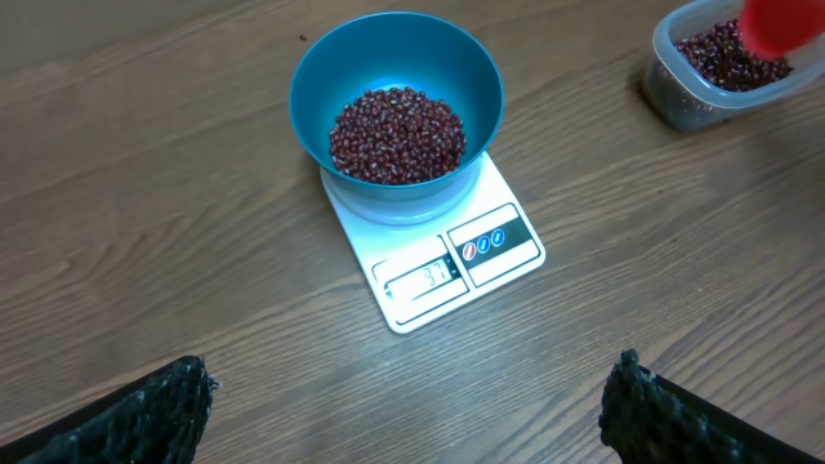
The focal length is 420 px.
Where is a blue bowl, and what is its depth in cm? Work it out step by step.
Position in the image: (396, 49)
Edge pixels: (328, 170), (466, 31)
Apparent size = √((466 − 328)² + (170 − 31)²) = 196 px
Real size ≈ 16.4 cm
Distance from the camera = focal length × real size / apparent size = 420 × 16.4 / 196 = 35.1 cm
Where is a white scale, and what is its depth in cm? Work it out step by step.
Position in the image: (447, 245)
Edge pixels: (356, 254), (507, 184)
Apparent size = √((507 − 356)² + (254 − 184)²) = 166 px
Real size ≈ 15.1 cm
Distance from the camera = focal length × real size / apparent size = 420 × 15.1 / 166 = 38.2 cm
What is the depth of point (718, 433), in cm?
6.4
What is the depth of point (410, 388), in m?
0.342
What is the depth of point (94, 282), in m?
0.373
